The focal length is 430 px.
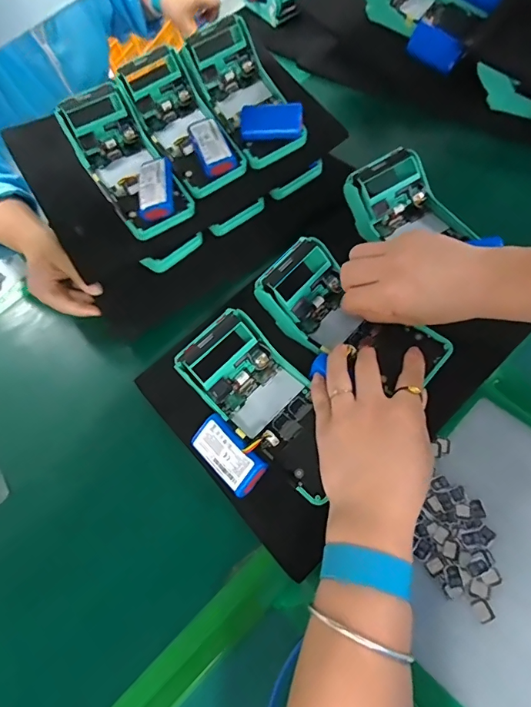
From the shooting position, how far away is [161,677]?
35.9cm

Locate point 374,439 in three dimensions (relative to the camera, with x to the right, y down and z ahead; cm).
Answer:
(7.5, 5.9, 29.8)

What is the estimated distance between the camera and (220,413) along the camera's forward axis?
1.223ft

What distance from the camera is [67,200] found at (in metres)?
0.476

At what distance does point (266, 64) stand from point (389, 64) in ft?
0.607

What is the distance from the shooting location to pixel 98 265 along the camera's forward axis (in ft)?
1.596

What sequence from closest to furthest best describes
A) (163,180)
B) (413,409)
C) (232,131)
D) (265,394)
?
(413,409), (265,394), (163,180), (232,131)

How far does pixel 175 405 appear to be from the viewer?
0.433m

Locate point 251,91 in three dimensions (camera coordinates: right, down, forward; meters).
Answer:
(-0.017, -0.318, 0.522)

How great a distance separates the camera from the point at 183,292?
0.516 meters

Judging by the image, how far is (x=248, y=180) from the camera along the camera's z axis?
1.633ft

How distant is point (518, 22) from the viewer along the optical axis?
17.92 inches

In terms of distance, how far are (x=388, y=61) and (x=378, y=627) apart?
0.665m

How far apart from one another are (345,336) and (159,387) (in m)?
0.195

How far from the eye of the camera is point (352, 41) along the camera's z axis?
0.605 metres

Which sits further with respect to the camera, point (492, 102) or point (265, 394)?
point (492, 102)

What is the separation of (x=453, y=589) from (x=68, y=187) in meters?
0.535

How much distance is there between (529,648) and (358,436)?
0.590ft

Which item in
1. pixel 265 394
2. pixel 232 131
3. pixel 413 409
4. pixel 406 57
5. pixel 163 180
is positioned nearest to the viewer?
pixel 413 409

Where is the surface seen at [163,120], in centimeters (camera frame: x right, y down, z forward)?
(-12.3, -28.2, 51.9)

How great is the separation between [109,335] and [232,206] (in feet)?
0.687

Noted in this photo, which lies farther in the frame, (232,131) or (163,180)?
(232,131)

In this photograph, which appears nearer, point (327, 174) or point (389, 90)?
point (327, 174)
